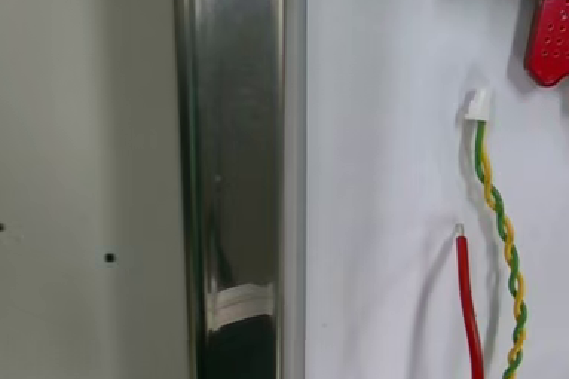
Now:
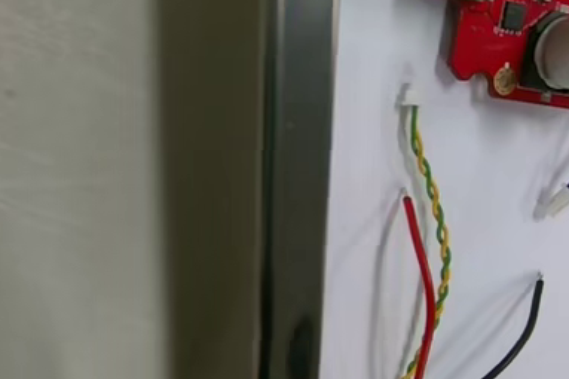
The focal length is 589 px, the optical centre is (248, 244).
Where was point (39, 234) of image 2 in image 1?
out of view
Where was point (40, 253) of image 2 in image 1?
out of view
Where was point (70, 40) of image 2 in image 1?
out of view
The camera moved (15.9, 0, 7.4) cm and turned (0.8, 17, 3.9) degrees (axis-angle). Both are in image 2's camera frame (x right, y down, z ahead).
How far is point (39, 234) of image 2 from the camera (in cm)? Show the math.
In image 1: out of view, so can't triangulate
Estimated depth ~ 10.4 cm
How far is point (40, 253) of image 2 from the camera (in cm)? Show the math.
In image 1: out of view, so can't triangulate
Estimated depth ~ 10.5 cm
